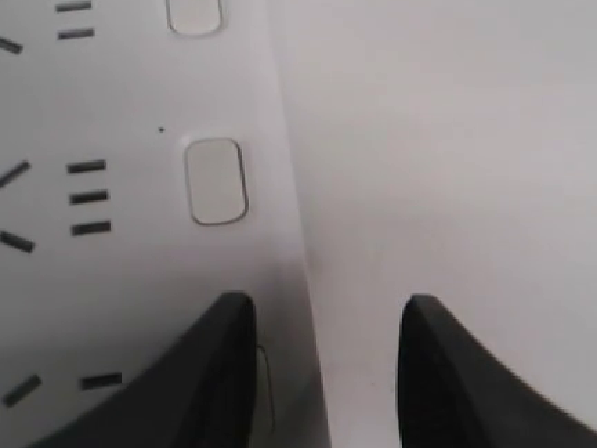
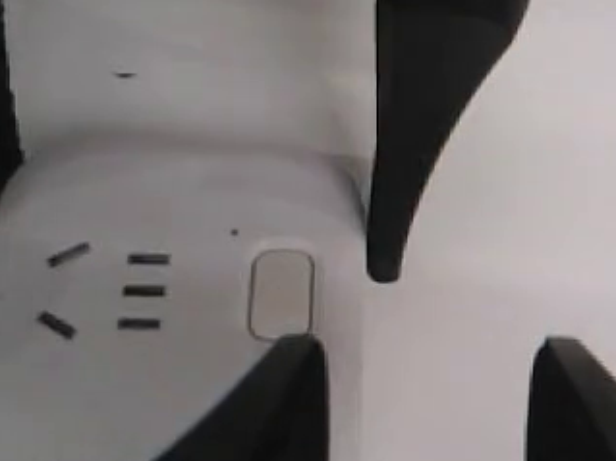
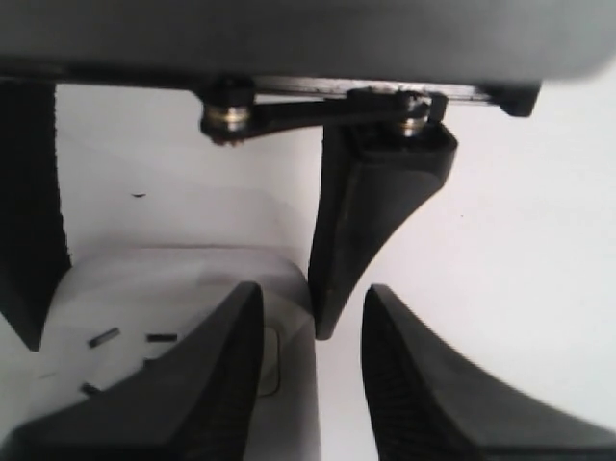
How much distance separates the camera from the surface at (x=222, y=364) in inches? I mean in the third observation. 3.1
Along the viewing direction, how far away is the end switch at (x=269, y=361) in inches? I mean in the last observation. 5.1
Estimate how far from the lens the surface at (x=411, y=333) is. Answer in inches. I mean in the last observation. 3.6
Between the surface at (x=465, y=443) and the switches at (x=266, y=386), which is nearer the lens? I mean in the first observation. surface at (x=465, y=443)
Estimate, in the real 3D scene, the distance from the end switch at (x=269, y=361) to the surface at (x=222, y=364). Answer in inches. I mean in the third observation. 2.1
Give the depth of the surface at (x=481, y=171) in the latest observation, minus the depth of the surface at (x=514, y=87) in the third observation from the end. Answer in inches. 1.2
